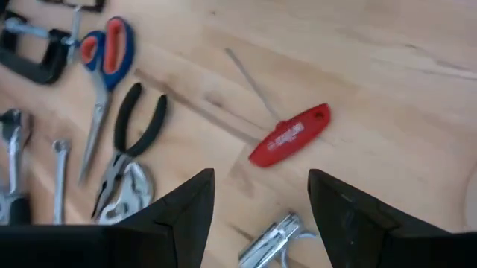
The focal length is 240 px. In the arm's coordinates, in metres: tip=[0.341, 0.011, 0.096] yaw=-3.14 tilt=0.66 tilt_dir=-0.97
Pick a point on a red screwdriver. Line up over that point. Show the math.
Red screwdriver: pixel (299, 129)
Going straight down, the gripper lands at: (300, 176)
Gap right in the picture ≈ 0.003 m
Gap up in the picture ≈ 0.037 m
Picture right, in the arm's axes = (cos(yaw), sin(yaw)) = (cos(-3.14), sin(-3.14)) = (-1.000, -0.002)
Picture up, in the arm's axes = (-sin(yaw), cos(yaw)) = (0.002, -1.000)
Move = gap right * picture right + gap up * picture up = 0.003 * (-1.000, -0.002) + 0.037 * (0.002, -1.000) = (-0.003, -0.037) m
New position = tip + move = (0.341, 0.011) + (-0.003, -0.037) = (0.338, -0.026) m
Length of the move = sqrt((-0.003)^2 + (-0.037)^2) = 0.037 m
Lined up to begin with (within 0.02 m)? 0.037 >= 0.02, so no
